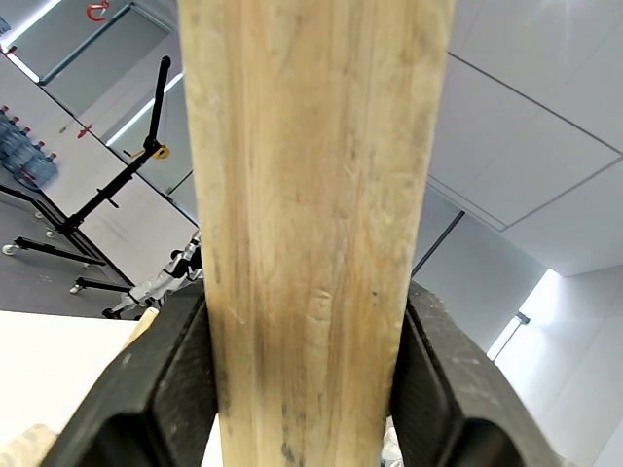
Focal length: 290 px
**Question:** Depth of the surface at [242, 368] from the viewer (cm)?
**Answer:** 7 cm

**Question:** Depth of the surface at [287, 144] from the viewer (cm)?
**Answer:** 6 cm

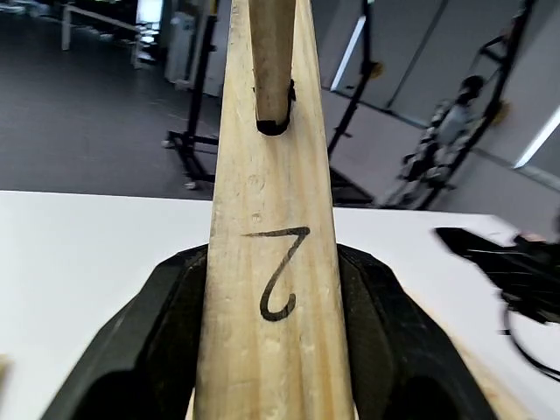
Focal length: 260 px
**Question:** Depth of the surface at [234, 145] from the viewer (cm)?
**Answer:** 9 cm

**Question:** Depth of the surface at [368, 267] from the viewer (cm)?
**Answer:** 7 cm

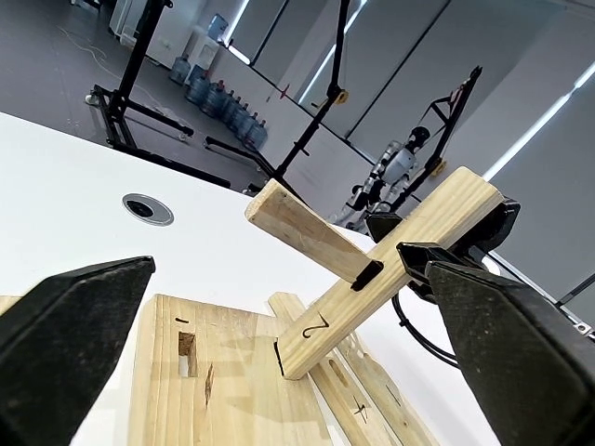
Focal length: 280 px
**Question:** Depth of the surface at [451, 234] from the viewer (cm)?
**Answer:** 20 cm

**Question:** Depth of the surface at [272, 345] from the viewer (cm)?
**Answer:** 25 cm

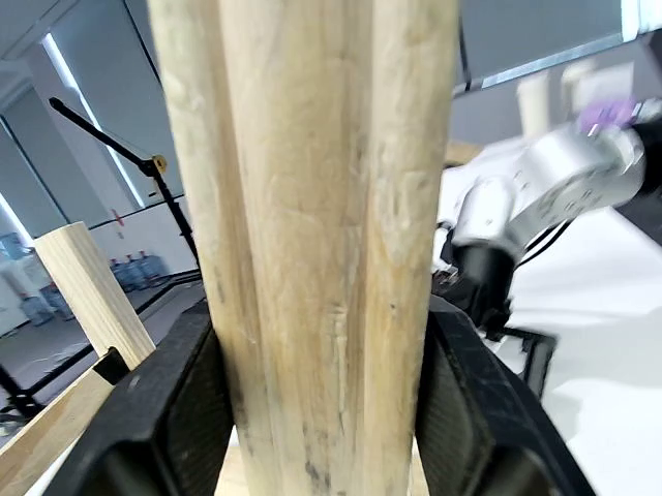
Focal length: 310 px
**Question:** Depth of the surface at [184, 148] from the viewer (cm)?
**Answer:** 6 cm

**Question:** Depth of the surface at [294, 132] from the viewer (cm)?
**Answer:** 6 cm

